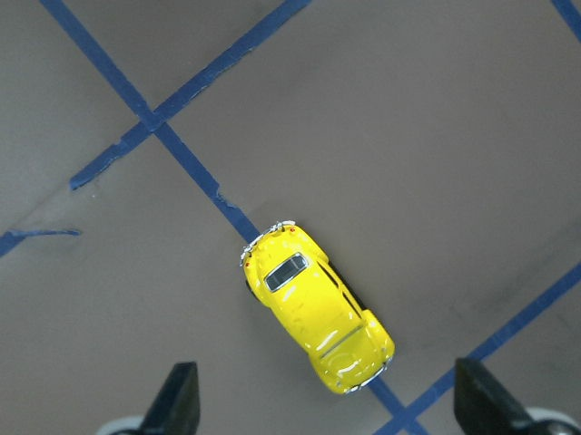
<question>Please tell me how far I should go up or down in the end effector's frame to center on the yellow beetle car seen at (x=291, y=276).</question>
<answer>The gripper's vertical error to the yellow beetle car, expressed in its own frame, is 19mm up.</answer>
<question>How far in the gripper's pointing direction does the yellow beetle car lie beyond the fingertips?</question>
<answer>The remaining forward travel before the fingers are even with the yellow beetle car is 75mm.</answer>
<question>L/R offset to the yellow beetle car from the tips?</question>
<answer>Laterally, the yellow beetle car lies away from the gripper tips by 13mm to the left.</answer>
